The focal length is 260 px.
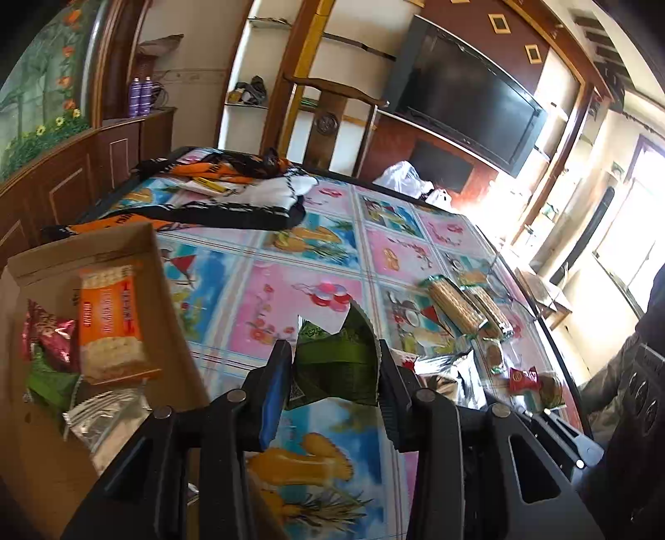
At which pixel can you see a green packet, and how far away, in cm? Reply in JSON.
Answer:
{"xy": [338, 361], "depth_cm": 10.1}

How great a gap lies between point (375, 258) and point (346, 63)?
1.371 meters

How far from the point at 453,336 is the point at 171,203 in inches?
17.08

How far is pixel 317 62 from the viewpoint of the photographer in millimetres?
1029

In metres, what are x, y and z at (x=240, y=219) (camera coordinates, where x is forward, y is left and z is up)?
(0.313, 0.119, 0.078)

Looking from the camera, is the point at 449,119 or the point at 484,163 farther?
the point at 484,163

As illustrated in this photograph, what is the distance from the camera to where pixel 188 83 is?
1007mm

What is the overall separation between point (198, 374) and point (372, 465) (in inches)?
5.50

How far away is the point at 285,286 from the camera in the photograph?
26.5 centimetres

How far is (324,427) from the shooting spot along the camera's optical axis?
0.169 metres

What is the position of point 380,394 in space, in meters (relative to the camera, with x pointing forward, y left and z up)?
(0.096, -0.020, -0.047)

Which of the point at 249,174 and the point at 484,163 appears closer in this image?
the point at 249,174

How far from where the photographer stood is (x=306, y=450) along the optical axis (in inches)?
5.99

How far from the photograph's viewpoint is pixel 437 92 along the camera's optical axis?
108.6 centimetres

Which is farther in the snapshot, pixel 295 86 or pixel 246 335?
pixel 295 86

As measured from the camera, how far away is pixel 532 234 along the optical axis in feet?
5.624

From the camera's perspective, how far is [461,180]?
1.614 metres

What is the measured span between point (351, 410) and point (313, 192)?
0.394m

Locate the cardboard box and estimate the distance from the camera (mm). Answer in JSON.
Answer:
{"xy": [124, 241], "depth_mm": 198}
